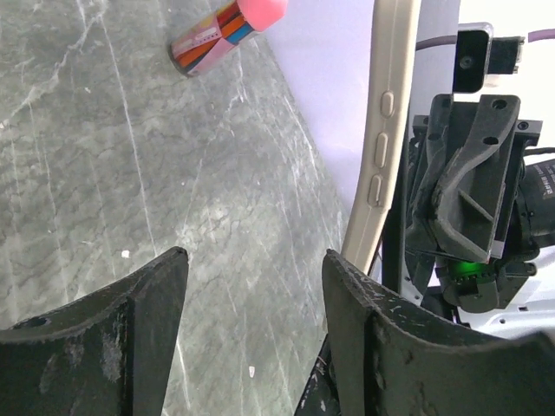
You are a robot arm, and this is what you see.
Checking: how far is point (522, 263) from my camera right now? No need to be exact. 32 centimeters, roughly.
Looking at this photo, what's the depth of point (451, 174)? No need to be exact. Depth: 18 centimeters.
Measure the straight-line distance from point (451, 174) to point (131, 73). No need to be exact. About 28 centimeters apart.
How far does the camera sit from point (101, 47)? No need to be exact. Looks like 31 centimeters.
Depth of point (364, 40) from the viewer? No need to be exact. Roughly 65 centimeters from the viewpoint.
